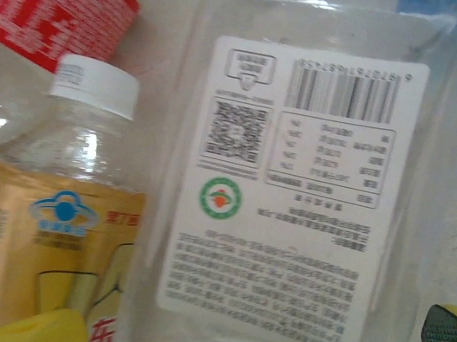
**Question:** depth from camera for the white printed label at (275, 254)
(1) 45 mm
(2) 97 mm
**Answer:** 2

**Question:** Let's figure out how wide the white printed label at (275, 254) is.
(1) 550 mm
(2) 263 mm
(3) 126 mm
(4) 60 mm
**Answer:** 4

